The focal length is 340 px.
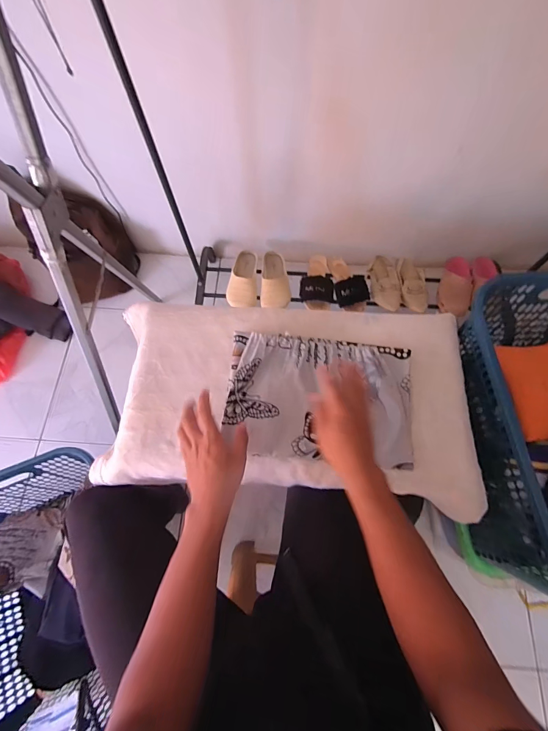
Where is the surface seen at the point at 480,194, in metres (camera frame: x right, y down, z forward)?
(0.623, -0.517, 1.037)

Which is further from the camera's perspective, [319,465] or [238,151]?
[238,151]

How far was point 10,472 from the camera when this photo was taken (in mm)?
863

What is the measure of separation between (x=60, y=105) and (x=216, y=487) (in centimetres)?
107.3

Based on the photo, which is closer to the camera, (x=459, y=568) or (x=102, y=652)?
(x=102, y=652)

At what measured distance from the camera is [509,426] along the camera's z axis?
551 millimetres

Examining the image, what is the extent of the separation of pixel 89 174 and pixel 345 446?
117.1cm

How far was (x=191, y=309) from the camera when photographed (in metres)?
0.680

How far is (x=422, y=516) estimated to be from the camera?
1.075 m

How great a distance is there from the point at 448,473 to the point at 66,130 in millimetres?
1264

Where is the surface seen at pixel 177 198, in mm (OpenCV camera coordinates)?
(-292, -508, 1046)

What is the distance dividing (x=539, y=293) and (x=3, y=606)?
1482 millimetres

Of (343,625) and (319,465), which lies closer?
(343,625)

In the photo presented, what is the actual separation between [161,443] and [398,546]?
0.400 metres

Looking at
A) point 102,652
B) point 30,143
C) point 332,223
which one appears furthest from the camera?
point 332,223

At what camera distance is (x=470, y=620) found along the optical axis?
37.6cm

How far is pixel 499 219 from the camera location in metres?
1.045

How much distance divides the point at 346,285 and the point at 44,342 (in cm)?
114.4

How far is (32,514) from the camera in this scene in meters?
1.015

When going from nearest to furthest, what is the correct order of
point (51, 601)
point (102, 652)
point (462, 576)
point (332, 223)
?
point (102, 652) < point (51, 601) < point (462, 576) < point (332, 223)

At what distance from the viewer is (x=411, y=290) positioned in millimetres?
1139

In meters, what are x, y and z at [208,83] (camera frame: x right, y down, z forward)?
(-0.151, -0.648, 0.789)

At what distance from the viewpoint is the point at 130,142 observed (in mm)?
1081
